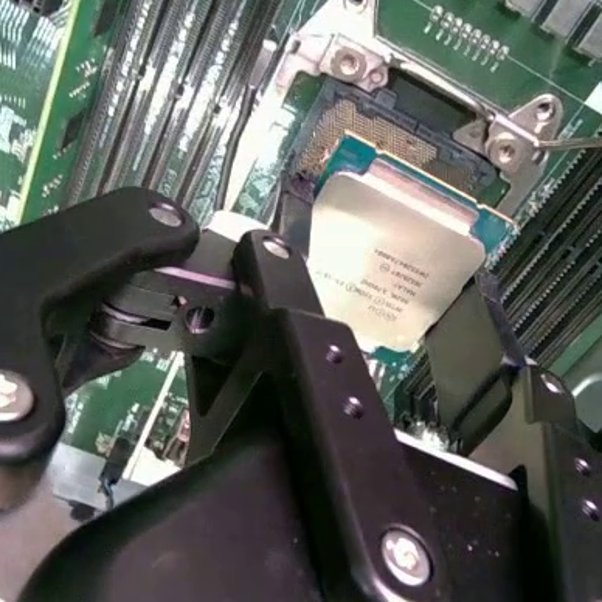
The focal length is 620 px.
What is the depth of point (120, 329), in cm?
10.1
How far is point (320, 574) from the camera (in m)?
0.062
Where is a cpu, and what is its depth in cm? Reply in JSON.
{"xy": [399, 258], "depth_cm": 14.7}
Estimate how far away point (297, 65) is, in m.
0.154
